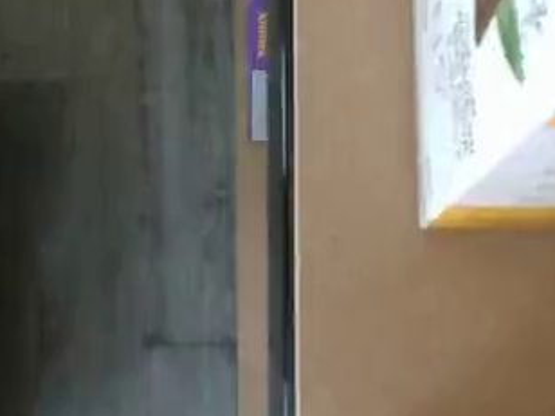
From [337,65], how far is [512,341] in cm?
7.8

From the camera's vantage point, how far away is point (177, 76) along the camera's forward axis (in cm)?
102.8

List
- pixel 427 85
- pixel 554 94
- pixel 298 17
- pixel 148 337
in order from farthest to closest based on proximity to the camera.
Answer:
pixel 148 337, pixel 298 17, pixel 427 85, pixel 554 94

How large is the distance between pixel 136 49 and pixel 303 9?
30.87 inches

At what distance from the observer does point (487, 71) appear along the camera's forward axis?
18.7cm

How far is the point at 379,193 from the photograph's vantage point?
0.257 m

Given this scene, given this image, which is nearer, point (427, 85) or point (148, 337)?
point (427, 85)

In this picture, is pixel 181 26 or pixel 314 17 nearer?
pixel 314 17

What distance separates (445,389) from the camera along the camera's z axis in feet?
0.816

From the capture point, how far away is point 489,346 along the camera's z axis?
25.1 centimetres

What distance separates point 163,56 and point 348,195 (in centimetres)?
79.6

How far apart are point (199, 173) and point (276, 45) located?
71.5 centimetres

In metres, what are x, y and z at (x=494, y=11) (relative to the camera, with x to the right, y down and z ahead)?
(0.036, -0.032, 0.181)

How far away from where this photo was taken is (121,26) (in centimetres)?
103.5

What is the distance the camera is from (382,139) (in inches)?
10.23

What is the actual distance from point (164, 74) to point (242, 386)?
1.005ft

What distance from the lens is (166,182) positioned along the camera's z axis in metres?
1.008

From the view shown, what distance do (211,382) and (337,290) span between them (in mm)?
738

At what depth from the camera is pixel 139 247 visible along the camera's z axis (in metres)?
0.994

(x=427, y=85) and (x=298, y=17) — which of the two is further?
(x=298, y=17)

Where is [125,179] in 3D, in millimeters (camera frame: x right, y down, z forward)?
(-139, -26, 1006)

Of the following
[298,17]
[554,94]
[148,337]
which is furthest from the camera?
[148,337]

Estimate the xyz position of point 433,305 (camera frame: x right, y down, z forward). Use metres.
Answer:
(0.037, 0.023, 0.252)
